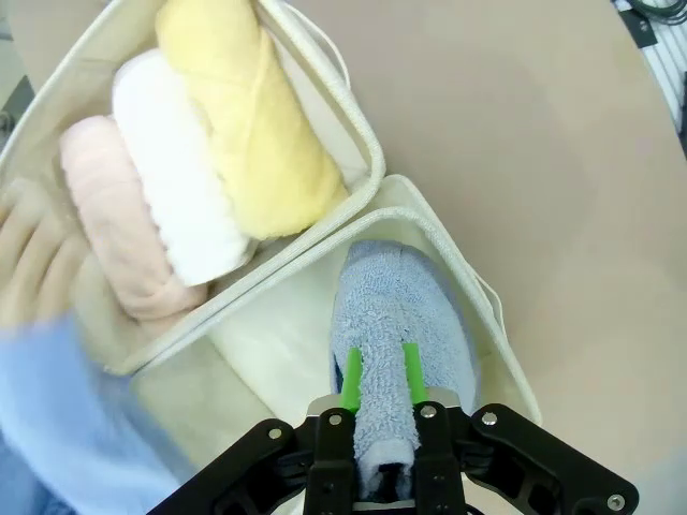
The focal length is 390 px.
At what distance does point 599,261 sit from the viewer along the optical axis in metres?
0.345

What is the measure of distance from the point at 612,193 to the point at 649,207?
5.7cm

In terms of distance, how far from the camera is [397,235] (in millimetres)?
233

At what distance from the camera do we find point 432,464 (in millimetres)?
82

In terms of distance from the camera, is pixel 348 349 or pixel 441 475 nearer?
pixel 441 475

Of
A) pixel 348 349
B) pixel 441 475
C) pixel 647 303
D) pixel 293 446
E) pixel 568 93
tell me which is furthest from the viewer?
pixel 647 303

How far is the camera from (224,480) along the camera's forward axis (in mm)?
84

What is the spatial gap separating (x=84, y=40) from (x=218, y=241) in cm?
18.9

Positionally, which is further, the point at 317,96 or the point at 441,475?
the point at 317,96

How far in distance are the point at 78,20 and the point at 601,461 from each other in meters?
0.909

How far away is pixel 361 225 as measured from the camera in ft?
0.716

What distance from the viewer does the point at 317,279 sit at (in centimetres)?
37.6

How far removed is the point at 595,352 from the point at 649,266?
0.386 feet

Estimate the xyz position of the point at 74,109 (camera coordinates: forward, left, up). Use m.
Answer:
(0.265, 0.235, 0.134)

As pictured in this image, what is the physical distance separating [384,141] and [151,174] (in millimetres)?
203

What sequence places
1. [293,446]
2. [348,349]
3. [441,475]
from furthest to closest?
[348,349] > [293,446] > [441,475]

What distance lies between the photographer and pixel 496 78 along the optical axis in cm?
30.8

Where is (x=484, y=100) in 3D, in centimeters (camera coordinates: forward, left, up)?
(31.5, -12.8, 14.7)

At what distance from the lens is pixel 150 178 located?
0.287 m

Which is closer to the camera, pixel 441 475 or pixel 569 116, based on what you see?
pixel 441 475

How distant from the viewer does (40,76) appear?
13.52 inches

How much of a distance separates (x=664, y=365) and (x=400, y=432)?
0.499 m

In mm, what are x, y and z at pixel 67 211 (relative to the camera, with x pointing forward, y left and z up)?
(314, 271, 50)
